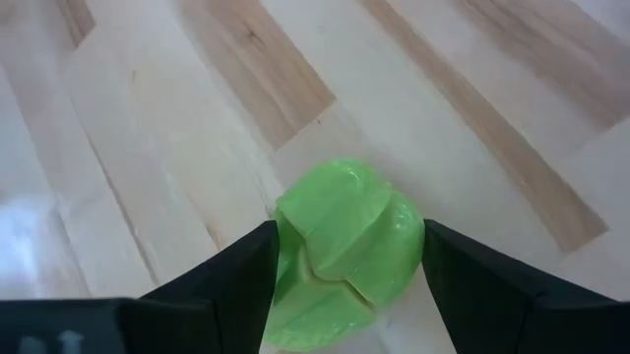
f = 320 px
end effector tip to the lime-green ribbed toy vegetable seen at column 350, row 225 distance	5mm
